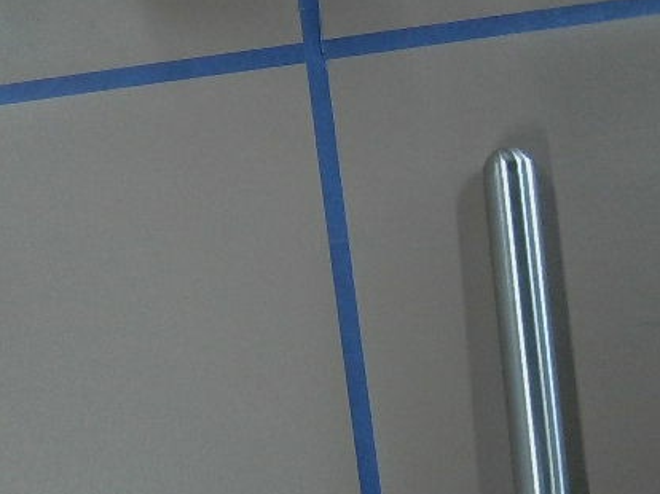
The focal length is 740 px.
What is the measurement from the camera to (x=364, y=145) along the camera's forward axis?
36.5cm

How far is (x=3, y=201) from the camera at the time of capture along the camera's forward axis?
0.364 m

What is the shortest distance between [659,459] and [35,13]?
0.375 metres

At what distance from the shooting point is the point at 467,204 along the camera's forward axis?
36.4 centimetres

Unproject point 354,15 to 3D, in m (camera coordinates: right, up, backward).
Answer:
(0.012, 0.112, -0.366)

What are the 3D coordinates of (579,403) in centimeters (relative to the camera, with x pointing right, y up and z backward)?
(12.1, -7.6, -36.2)

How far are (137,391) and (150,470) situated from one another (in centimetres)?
4.0

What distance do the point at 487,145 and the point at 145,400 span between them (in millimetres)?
209

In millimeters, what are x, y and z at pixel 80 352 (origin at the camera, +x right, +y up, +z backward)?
(-124, -53, -363)

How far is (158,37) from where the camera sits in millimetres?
366

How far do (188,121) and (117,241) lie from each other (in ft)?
0.225

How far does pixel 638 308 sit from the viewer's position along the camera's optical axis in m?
0.363

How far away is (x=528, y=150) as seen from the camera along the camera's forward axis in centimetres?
36.4

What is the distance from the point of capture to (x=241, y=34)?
36.6 cm

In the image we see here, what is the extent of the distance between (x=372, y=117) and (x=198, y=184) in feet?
0.298

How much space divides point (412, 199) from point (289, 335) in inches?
3.52

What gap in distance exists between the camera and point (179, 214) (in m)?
0.364

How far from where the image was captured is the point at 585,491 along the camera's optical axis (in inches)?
14.20
